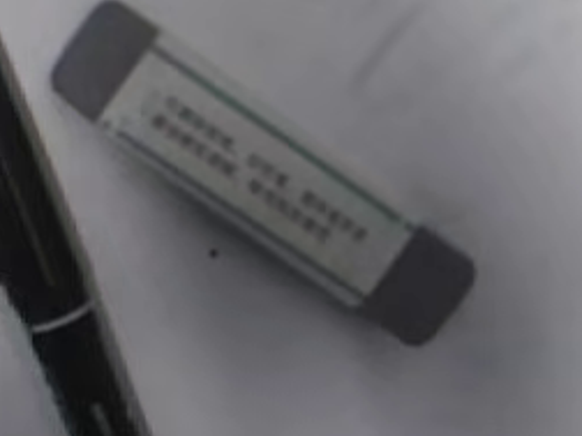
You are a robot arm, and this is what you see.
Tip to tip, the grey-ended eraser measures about 2.6 inches.
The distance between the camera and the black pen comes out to 6.4 inches.
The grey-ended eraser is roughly 0.6 inches across.
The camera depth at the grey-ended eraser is 6.2 inches.
